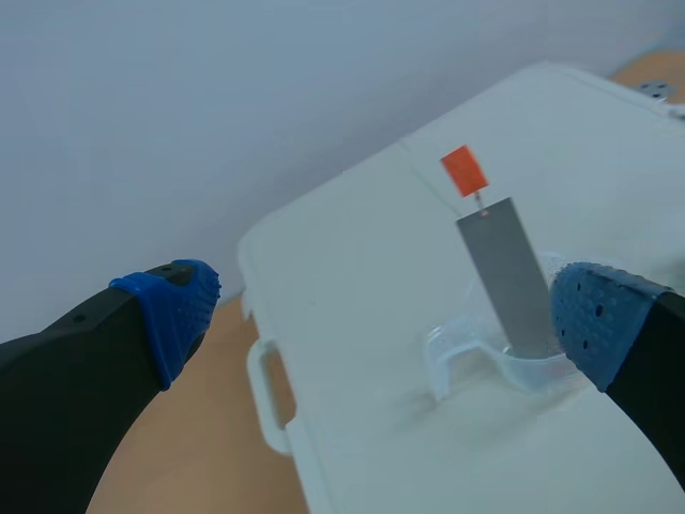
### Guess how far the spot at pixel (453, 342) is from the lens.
Approximately 31.6cm.

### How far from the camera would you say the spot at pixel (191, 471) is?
Approximately 65.8cm.

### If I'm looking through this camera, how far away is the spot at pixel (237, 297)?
Approximately 87.1cm.

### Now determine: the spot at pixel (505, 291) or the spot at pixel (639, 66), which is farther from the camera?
The spot at pixel (639, 66).

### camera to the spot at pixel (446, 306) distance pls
Approximately 42.5cm.

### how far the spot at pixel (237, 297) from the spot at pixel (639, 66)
Approximately 93.6cm.

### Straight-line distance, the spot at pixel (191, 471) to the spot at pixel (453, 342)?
Approximately 54.2cm.

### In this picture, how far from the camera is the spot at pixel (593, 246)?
Approximately 40.7cm.

